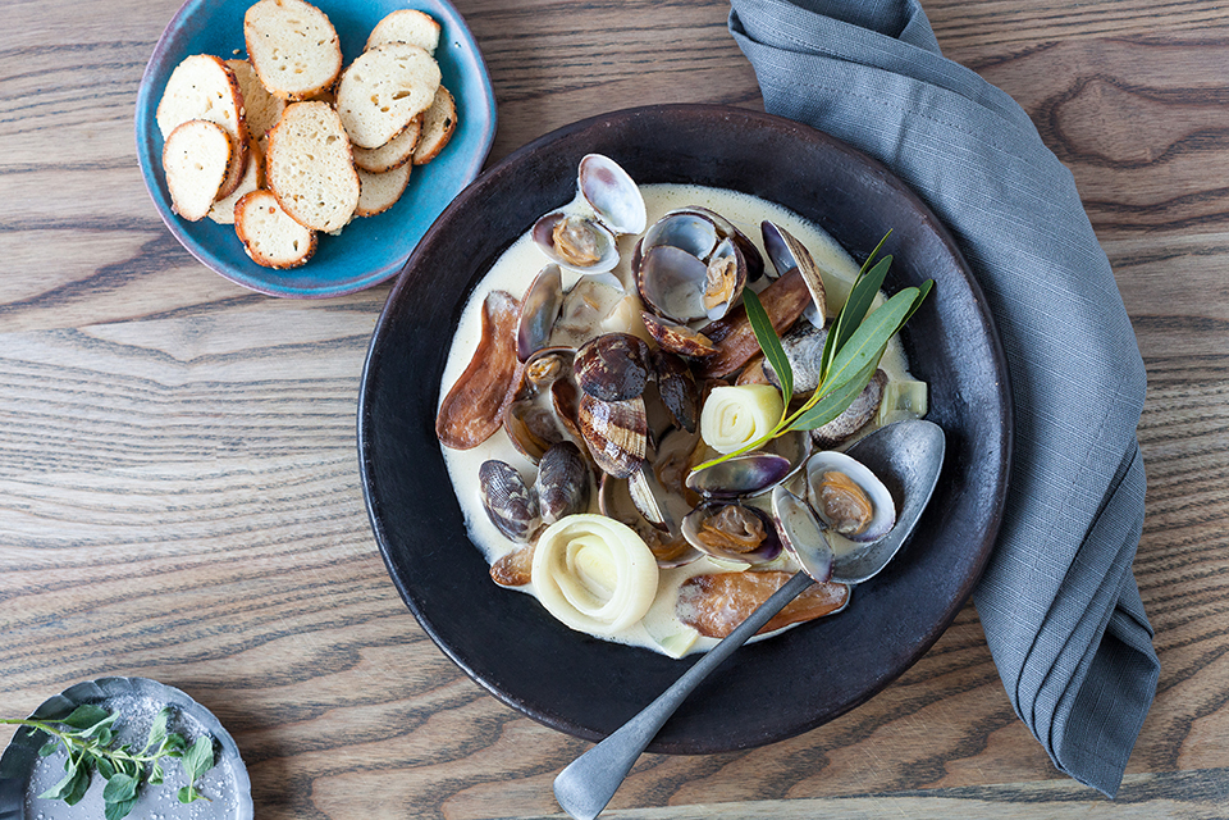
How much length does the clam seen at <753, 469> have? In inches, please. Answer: Around 1.9 inches long.
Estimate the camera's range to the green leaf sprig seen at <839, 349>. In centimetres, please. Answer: I'd say 36.5 centimetres.
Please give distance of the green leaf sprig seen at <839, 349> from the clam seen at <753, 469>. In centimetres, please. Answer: Estimated: 5.6 centimetres.
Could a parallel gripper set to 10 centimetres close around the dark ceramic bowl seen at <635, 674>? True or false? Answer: false
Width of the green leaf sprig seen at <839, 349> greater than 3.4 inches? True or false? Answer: false
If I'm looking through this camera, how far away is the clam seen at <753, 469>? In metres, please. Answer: 0.375 metres, roughly.
